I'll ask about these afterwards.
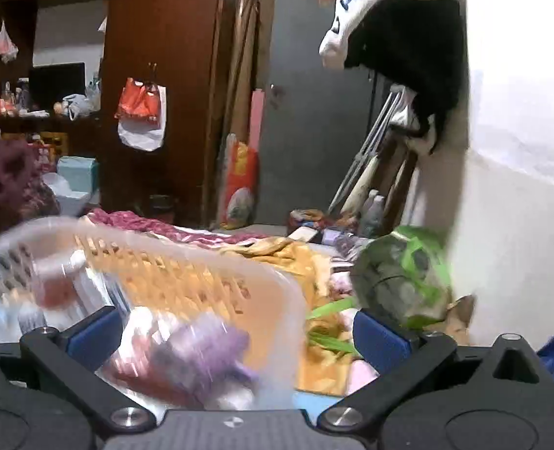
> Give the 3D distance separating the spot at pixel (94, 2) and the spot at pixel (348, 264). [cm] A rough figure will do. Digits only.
289
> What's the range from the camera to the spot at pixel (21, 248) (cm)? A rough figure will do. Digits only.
29
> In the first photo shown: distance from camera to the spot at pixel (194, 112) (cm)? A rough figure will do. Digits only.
218
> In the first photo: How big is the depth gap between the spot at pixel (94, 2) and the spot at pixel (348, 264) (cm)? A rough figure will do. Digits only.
131
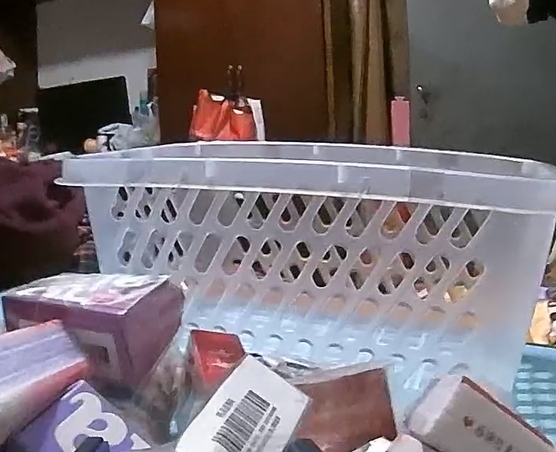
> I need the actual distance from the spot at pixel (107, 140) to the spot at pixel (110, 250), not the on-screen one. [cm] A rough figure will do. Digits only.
263
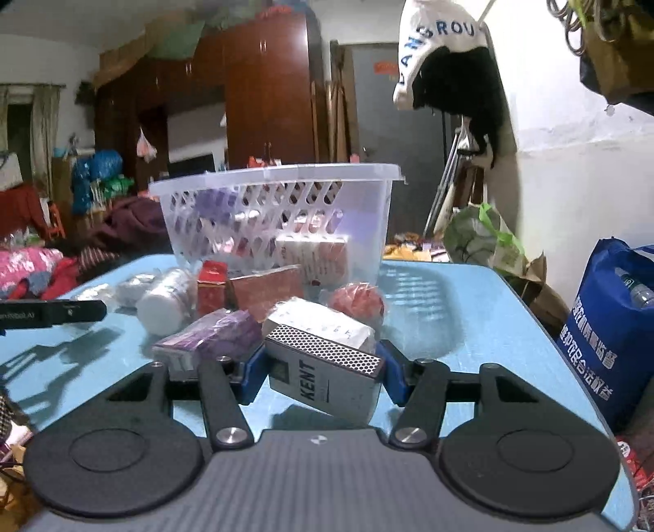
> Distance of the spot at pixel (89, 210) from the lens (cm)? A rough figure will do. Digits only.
241
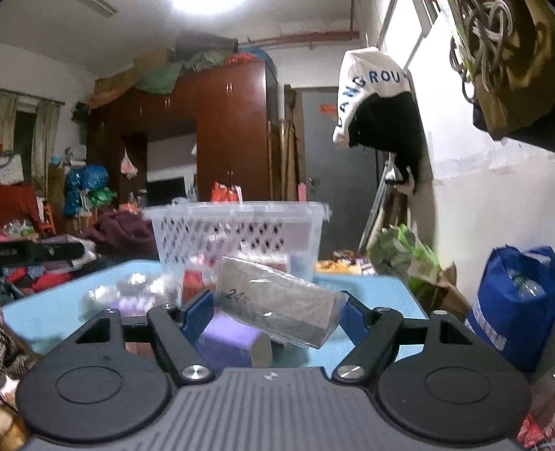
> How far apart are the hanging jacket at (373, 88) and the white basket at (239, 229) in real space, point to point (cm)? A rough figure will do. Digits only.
123
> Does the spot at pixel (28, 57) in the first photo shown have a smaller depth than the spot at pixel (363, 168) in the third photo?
No.
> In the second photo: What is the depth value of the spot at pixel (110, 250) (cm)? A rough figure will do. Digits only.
33
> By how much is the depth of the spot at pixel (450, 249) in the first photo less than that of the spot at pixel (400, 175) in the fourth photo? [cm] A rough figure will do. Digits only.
23
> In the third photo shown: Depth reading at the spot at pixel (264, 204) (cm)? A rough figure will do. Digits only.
27
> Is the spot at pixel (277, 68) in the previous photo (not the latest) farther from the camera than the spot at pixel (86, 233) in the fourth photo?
Yes.
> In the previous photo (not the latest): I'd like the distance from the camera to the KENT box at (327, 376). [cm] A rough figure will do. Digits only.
11
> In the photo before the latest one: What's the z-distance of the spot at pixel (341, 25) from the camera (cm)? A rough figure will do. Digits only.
230
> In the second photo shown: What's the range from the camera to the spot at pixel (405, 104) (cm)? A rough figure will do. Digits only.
265
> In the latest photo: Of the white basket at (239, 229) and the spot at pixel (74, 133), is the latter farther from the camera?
Yes.
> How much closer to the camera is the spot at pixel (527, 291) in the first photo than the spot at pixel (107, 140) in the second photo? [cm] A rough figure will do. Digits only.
220
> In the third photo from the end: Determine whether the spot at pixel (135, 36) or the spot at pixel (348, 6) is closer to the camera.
spot at pixel (348, 6)
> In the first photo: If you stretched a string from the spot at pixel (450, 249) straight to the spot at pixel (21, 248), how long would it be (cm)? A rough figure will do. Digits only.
108
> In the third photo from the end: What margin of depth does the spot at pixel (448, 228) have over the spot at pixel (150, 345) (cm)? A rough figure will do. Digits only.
3
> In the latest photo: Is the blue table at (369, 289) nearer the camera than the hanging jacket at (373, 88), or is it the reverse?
blue table
